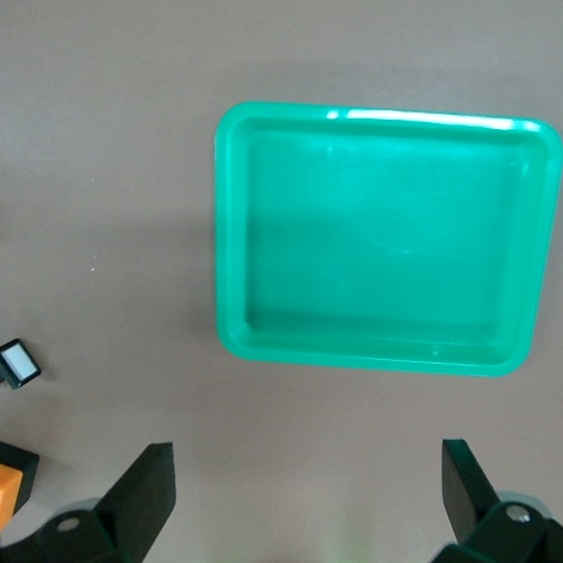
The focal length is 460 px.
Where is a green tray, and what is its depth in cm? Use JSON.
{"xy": [384, 233], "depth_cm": 47.7}
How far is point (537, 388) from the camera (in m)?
0.52
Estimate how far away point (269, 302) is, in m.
0.50
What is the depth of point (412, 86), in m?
0.44
